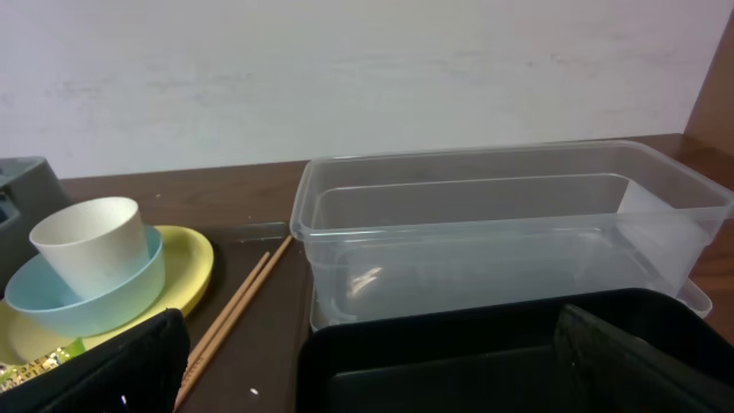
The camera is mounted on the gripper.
depth to the surface at (x=171, y=218): 48 centimeters
distance camera to the surface at (x=600, y=188): 36 centimeters
depth at the surface at (x=159, y=157): 60 centimeters
real distance the surface at (x=600, y=188) to the surface at (x=351, y=115): 35 centimeters
3D dist the surface at (x=728, y=260) to the surface at (x=159, y=157): 72 centimeters
viewer distance to the surface at (x=556, y=172): 35 centimeters
